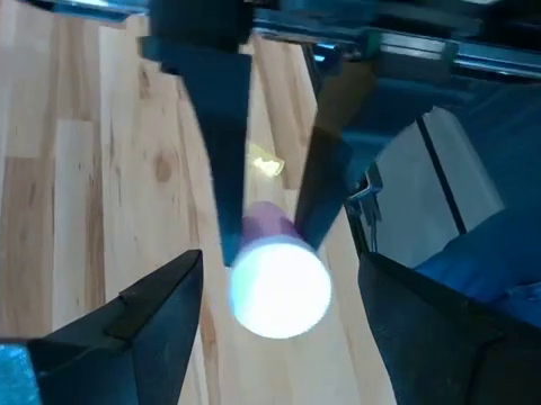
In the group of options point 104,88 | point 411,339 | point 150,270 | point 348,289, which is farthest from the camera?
point 348,289

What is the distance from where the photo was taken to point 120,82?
42.6 cm

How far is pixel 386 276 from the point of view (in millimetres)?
90

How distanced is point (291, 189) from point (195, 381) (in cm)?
25.5

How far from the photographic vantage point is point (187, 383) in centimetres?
33.8

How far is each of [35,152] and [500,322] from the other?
40.3cm

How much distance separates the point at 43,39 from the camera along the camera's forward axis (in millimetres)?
402

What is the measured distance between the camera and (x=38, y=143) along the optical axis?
35.7 centimetres

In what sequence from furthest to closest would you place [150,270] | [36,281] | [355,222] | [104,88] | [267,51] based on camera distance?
[267,51] → [355,222] → [104,88] → [150,270] → [36,281]

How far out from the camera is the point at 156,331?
6.6 cm

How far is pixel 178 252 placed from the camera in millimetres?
382

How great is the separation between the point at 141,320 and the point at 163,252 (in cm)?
32.5

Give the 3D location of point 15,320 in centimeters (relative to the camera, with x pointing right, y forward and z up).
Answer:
(-21.5, 29.4, -9.9)

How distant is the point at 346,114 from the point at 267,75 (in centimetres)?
45.8

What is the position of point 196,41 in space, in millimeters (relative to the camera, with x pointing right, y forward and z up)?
(-19, 95, 42)

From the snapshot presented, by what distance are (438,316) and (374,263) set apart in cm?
2.8

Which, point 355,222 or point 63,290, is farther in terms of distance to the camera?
point 355,222

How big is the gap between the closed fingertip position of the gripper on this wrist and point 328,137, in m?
0.05

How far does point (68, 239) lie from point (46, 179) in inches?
2.56

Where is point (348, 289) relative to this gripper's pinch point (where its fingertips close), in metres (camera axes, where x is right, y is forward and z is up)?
(0.093, 0.355, -0.090)

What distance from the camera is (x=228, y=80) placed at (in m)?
0.10

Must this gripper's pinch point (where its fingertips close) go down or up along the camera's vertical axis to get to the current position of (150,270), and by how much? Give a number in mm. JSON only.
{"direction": "down", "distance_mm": 49}

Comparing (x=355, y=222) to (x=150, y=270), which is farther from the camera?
(x=355, y=222)

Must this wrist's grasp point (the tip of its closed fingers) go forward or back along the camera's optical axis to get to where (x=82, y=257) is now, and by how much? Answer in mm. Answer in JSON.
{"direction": "forward", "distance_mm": 227}

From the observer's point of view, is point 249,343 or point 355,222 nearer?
point 249,343

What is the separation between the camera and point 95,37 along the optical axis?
43.4 cm

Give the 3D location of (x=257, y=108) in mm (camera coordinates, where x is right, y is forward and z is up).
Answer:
(-19, 512, 132)
